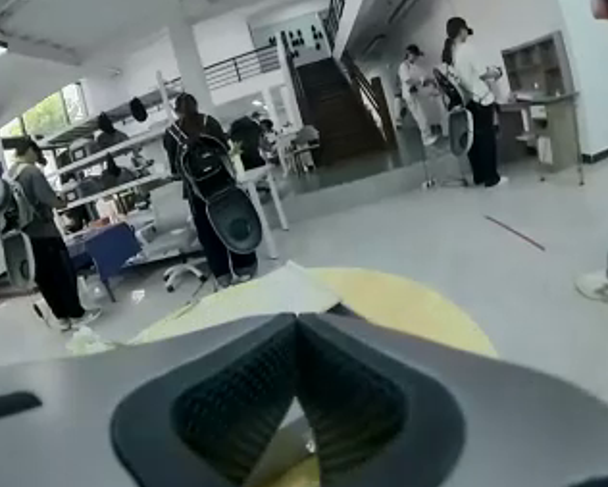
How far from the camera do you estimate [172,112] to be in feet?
7.91

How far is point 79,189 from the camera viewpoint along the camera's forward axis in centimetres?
285.7

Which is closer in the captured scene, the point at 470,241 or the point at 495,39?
the point at 470,241

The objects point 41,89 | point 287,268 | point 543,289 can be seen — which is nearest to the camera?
point 287,268

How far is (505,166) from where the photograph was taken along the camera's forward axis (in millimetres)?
2898

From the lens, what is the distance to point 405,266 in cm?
187.6

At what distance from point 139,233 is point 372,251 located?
6.779 ft

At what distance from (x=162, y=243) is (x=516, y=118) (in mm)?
4191

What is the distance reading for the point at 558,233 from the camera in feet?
4.89

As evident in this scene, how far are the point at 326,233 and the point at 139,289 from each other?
194.8 cm

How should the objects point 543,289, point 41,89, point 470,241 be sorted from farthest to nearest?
point 41,89 > point 470,241 > point 543,289

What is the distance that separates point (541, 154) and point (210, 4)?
3.89 metres

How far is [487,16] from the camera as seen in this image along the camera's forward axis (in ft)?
8.03

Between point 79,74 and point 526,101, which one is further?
point 79,74

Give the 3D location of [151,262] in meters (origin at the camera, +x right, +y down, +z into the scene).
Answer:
(-1.859, 0.295, 3.327)

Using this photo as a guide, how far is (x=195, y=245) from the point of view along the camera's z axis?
261.9 centimetres

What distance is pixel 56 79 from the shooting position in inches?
106.65

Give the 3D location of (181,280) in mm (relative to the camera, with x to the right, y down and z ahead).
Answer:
(-1152, 378, 2662)

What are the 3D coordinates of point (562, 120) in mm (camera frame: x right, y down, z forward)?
(2470, -1008, 2002)

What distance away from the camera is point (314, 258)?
2.43 metres

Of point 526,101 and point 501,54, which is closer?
point 526,101

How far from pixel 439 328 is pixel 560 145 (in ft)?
9.97

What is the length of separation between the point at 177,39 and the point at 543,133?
4020 millimetres
